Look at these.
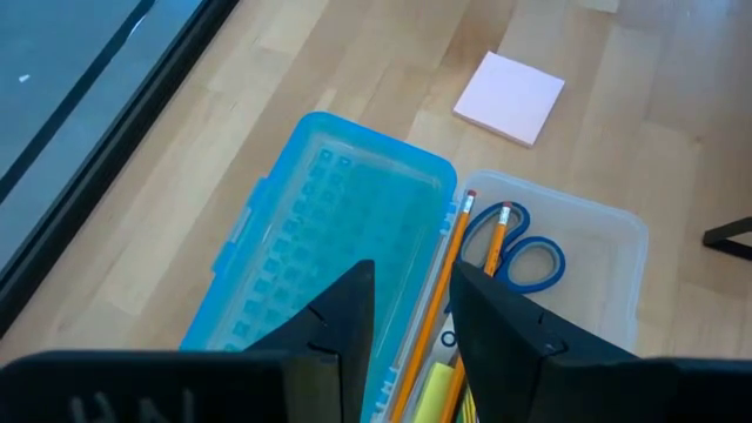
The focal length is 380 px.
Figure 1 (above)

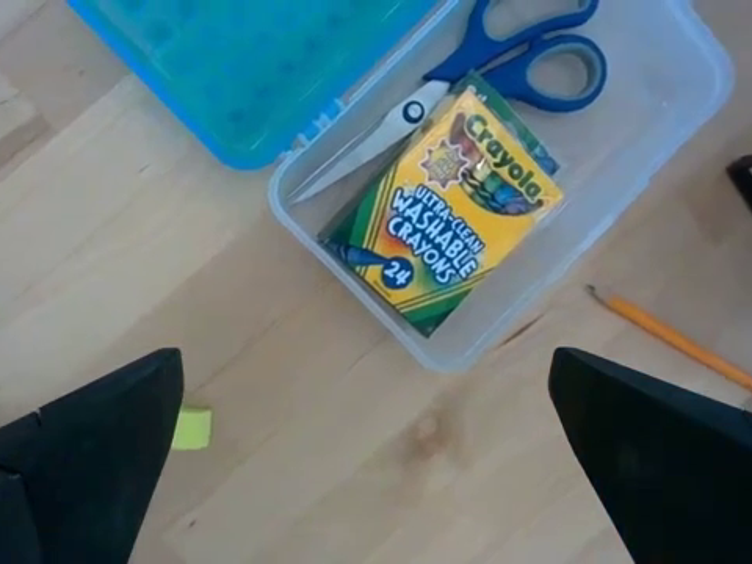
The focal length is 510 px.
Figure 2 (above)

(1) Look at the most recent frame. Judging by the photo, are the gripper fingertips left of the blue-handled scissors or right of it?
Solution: left
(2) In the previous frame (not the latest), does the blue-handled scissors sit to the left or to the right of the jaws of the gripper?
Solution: right
